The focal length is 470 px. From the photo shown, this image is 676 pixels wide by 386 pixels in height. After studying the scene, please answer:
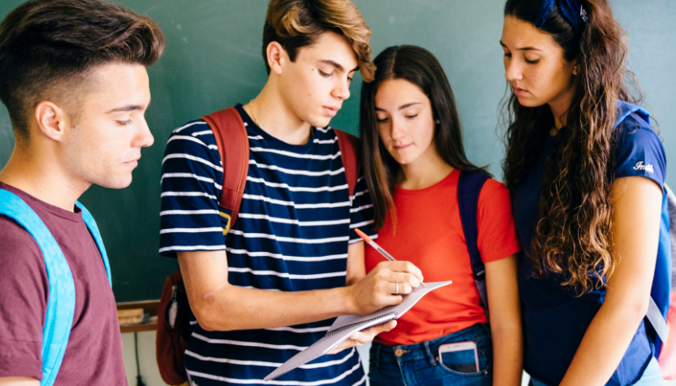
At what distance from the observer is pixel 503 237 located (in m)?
1.33

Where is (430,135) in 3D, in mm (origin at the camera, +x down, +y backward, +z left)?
(-181, -1469, -293)

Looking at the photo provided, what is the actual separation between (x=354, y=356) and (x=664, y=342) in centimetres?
86

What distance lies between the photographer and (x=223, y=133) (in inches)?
49.0

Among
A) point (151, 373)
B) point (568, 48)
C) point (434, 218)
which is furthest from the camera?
point (151, 373)

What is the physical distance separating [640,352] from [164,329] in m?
1.32

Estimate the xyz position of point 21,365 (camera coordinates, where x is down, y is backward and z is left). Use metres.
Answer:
(0.25, -0.69, 0.46)

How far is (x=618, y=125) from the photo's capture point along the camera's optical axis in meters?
1.13

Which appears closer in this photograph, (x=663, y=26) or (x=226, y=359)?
(x=226, y=359)

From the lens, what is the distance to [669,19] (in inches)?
68.8

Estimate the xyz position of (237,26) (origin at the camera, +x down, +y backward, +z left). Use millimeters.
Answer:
(-569, -1626, 341)

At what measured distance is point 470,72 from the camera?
176cm

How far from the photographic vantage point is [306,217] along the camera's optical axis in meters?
1.32

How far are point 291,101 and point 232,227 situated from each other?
39cm

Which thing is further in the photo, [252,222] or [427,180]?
[427,180]

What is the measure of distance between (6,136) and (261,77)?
33.4 inches

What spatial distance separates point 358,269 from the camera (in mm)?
1427

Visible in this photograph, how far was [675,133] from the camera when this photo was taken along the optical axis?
70.4 inches

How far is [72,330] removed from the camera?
0.86 meters

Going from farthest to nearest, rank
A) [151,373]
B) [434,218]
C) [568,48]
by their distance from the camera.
[151,373], [434,218], [568,48]

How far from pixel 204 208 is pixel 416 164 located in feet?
2.29

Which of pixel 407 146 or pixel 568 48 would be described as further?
pixel 407 146

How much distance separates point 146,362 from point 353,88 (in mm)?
1244
